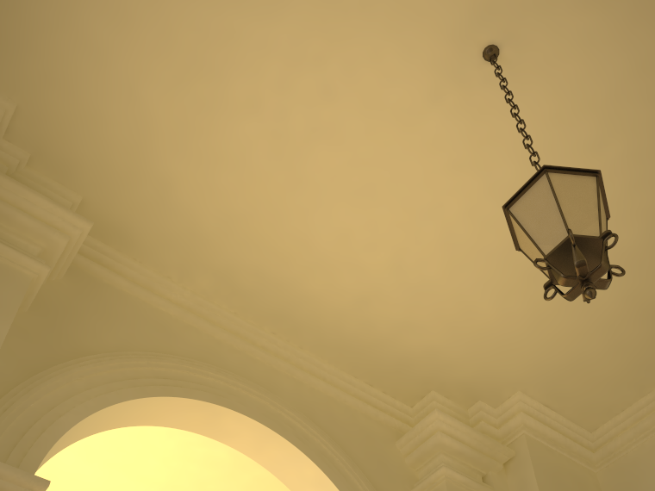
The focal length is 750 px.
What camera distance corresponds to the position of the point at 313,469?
5.67 metres

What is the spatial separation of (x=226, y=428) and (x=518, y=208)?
10.2ft

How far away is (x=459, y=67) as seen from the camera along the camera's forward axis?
521 cm

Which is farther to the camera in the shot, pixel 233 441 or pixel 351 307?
pixel 351 307

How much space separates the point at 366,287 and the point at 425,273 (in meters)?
0.48

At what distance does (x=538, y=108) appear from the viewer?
17.6ft

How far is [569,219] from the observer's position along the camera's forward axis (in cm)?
326

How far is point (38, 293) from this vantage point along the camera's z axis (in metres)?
5.31

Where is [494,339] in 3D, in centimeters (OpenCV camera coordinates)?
(144, 81, 649)

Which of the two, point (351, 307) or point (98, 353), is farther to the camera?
point (351, 307)

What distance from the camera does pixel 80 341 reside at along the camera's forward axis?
205 inches

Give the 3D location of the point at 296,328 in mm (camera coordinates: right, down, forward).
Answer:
(-267, 700, 6409)

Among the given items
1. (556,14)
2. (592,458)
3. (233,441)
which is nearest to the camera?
(556,14)

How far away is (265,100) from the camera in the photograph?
17.4 feet

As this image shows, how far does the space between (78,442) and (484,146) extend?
4.82 metres

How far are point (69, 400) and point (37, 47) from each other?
88.8 inches

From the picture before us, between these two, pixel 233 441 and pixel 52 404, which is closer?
pixel 52 404

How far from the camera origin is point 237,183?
566 cm

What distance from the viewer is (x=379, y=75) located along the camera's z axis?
5.23 meters

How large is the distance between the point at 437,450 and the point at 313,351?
54.7 inches

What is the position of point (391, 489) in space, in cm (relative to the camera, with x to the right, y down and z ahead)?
(55, 204, 612)

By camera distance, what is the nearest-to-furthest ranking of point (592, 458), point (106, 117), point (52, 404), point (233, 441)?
1. point (52, 404)
2. point (106, 117)
3. point (233, 441)
4. point (592, 458)

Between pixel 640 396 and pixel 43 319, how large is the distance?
5.22m
